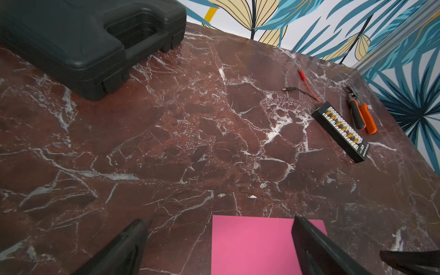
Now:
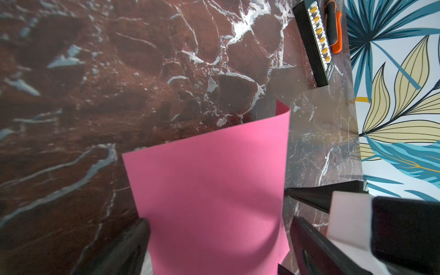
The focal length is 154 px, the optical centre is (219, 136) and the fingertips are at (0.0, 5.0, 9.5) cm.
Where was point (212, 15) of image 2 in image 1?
[254, 133]
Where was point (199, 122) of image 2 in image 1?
[250, 184]
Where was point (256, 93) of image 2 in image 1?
[287, 169]
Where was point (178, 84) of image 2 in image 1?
[239, 165]
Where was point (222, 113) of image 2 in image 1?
[263, 180]
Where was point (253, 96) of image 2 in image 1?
[285, 171]
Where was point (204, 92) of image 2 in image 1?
[252, 169]
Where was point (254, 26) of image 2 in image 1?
[281, 131]
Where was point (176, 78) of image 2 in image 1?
[237, 163]
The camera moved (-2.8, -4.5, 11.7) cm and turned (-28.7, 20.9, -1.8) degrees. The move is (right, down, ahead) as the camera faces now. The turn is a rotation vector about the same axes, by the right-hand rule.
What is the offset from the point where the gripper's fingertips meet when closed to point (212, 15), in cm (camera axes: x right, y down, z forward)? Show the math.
In image 1: (254, 133)
Lens distortion: small, but non-square pixels can throw off triangulation
Estimated depth ~ 14.3 cm
Right of the camera ~ -0.7 cm
Down from the camera ~ -10.5 cm
Offset = (right, down, depth) - fingertips = (-0.7, -10.5, 14.3) - (0.0, 5.0, 9.5) = (-0.7, -15.5, 4.8) cm
Between the fingers? no
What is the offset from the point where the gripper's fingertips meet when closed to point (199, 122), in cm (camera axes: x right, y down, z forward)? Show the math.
In image 1: (250, 184)
Lens distortion: small, but non-square pixels can throw off triangulation
Estimated depth ~ 12.9 cm
Right of the camera = (x - centre x) * depth / focal length = (199 - 219) * 12.9 / 154 = -1.7 cm
Down from the camera = (y - centre y) * depth / focal length = (122 - 136) * 12.9 / 154 = -1.2 cm
Offset = (right, down, depth) - fingertips = (-1.7, -1.2, 12.9) - (0.0, 5.0, 9.5) = (-1.7, -6.2, 3.4) cm
Between the fingers? no
